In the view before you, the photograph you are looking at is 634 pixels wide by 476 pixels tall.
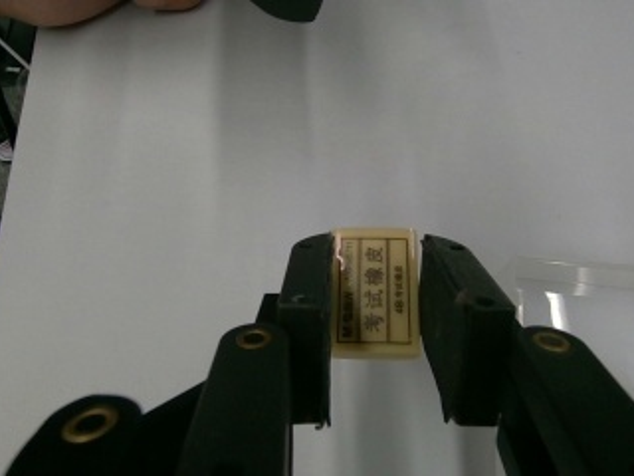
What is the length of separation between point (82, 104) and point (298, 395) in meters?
0.183

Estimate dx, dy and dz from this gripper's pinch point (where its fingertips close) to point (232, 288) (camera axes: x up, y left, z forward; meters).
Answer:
(-0.012, 0.045, 0.051)

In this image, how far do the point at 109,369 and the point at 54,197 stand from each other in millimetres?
77

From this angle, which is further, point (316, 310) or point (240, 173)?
point (240, 173)

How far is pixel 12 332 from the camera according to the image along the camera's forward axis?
0.530ft

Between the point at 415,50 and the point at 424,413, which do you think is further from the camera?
the point at 415,50

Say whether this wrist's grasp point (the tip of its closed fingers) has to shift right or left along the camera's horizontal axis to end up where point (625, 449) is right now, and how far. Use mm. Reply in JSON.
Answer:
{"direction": "right", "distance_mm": 20}

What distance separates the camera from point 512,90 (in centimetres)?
18.8

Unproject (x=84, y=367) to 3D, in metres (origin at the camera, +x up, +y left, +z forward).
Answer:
(-0.046, 0.082, 0.155)

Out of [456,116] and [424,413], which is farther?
[456,116]

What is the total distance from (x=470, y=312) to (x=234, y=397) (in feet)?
0.122

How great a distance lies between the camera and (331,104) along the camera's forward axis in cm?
19.0

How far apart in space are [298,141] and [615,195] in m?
0.131

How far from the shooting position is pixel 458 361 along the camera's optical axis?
6.9 centimetres

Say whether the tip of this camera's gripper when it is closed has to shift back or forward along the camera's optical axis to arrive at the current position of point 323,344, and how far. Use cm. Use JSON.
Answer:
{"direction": "back", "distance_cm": 4.1}

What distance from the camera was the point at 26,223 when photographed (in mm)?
177

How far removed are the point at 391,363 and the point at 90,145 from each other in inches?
6.07

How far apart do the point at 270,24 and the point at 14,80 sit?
3.663 feet

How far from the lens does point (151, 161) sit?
0.603 ft

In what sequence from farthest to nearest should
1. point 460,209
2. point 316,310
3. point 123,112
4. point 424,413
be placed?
point 123,112
point 460,209
point 424,413
point 316,310

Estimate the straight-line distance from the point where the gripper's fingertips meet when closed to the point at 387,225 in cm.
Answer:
5.9

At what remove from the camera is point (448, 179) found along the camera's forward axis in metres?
0.174

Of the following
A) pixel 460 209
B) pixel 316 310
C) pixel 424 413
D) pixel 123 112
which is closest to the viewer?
pixel 316 310

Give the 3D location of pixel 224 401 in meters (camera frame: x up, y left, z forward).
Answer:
(-0.021, 0.012, 0.055)

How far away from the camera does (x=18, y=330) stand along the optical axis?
16.2 centimetres

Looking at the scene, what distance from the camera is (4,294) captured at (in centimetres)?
16.7

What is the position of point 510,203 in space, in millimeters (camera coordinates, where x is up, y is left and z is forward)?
(14, -77, 169)
